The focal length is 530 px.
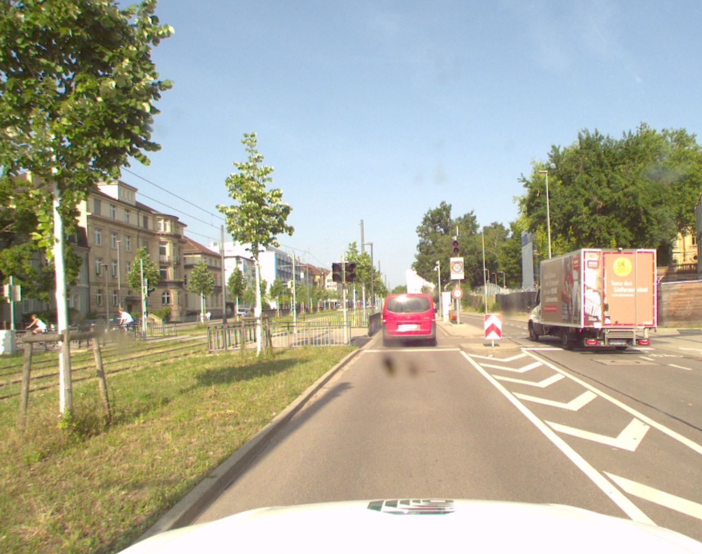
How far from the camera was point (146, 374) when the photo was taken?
13.6 meters

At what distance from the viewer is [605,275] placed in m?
13.9

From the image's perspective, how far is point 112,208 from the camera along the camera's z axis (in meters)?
73.2

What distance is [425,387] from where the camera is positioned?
367 inches

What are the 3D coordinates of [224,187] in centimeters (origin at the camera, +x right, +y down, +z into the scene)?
(-344, -248, 1540)

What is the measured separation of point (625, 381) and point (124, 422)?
838 cm

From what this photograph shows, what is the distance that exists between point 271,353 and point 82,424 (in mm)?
8939

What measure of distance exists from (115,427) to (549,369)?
860cm

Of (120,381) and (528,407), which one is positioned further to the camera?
(120,381)

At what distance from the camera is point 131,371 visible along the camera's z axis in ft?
46.4

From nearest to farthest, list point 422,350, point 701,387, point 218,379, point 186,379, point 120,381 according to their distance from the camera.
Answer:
point 701,387, point 218,379, point 186,379, point 120,381, point 422,350

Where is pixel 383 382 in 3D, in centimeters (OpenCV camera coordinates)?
(68, 201, 1011)

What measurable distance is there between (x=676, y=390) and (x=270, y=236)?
35.8 feet

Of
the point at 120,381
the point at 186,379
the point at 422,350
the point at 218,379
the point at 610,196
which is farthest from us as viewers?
the point at 610,196

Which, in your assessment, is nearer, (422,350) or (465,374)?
(465,374)

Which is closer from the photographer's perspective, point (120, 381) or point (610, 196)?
point (120, 381)

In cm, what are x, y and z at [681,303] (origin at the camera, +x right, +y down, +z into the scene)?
(1542, 119, 2302)

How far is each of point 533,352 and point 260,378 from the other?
344 inches

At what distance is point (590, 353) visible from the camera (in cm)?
1461

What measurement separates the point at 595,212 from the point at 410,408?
41.1 metres

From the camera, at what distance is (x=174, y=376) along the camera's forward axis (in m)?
12.3

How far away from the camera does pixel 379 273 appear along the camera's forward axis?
56.0m

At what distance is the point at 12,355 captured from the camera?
74.0 ft
